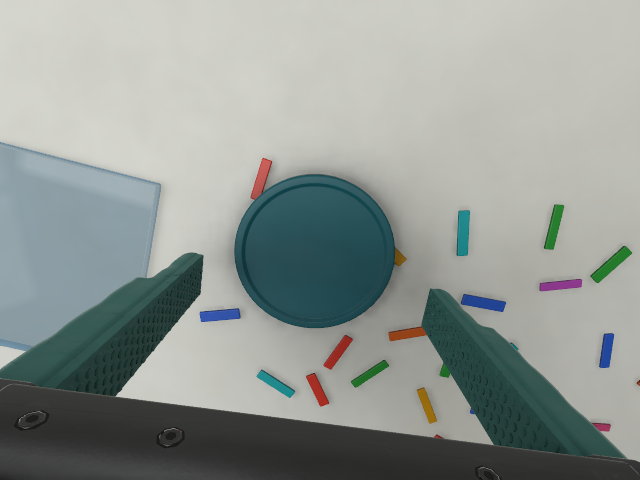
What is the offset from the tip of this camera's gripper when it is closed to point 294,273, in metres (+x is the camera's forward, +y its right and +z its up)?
(0.031, -0.014, 0.007)

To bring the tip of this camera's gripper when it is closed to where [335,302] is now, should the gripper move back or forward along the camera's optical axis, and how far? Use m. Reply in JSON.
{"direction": "forward", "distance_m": 0.036}

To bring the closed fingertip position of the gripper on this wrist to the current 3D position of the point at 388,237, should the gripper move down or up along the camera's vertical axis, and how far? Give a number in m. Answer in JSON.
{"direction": "up", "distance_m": 0.031}

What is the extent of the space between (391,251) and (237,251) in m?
0.099

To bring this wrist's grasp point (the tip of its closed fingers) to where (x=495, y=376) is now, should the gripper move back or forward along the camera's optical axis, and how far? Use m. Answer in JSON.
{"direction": "back", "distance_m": 0.077}

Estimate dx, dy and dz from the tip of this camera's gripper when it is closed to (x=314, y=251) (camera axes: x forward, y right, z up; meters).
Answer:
(0.027, -0.001, 0.022)

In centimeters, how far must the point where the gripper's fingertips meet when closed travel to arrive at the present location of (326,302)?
3.9

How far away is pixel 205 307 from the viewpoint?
251mm

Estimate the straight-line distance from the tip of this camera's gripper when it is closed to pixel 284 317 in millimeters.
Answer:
49

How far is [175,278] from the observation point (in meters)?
0.161

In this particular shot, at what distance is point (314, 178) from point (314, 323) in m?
0.098

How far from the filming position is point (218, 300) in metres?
0.250

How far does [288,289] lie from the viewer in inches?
9.46

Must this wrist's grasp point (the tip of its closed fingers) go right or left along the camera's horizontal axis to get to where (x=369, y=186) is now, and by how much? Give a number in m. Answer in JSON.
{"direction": "right", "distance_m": 0.035}

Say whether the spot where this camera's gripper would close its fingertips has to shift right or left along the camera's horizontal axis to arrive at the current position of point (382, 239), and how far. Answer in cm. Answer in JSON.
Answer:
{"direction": "right", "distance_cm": 4.3}

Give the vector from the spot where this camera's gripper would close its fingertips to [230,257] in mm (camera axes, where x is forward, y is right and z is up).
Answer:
(36, -58, 17)

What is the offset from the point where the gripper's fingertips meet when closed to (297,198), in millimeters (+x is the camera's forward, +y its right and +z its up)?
(18, -11, 55)

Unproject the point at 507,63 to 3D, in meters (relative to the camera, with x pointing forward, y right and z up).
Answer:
(0.215, 0.112, 0.106)

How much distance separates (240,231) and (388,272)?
0.099 m

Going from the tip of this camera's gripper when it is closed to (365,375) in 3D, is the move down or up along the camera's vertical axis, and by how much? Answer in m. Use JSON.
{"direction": "down", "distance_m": 0.070}
